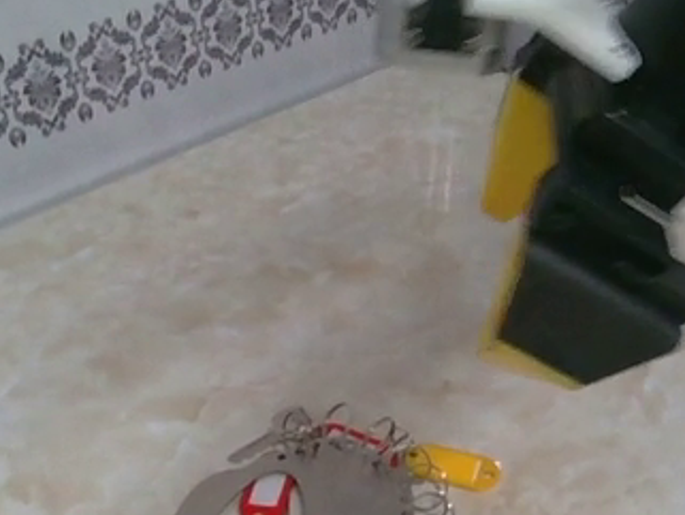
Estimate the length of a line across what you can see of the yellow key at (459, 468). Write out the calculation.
True size ~ 4.7 cm
Edges: (407, 457), (499, 477)
Size in the image = sqrt((499 - 407)**2 + (477 - 457)**2) = 94 px
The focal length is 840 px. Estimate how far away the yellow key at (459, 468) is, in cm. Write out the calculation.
Depth = focal length * true size / size in the image = 840 * 4.7 / 94 = 42.0 cm
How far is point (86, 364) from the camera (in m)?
0.499
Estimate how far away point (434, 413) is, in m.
0.463
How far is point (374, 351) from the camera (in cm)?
50.2
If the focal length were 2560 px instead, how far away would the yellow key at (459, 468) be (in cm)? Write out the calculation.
Depth = focal length * true size / size in the image = 2560 * 4.7 / 94 = 128.0 cm
